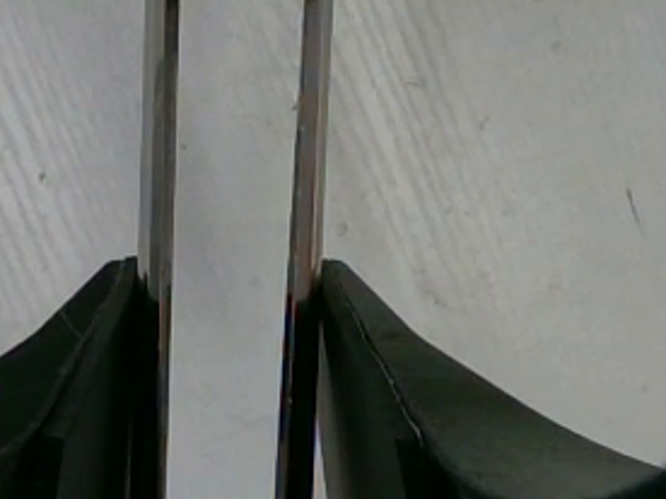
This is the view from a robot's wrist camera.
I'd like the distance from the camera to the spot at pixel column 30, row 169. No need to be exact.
About 23 centimeters.
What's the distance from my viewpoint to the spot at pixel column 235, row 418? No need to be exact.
About 26 centimeters.
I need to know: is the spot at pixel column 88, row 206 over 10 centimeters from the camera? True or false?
True.
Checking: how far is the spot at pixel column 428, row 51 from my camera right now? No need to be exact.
About 24 centimeters.
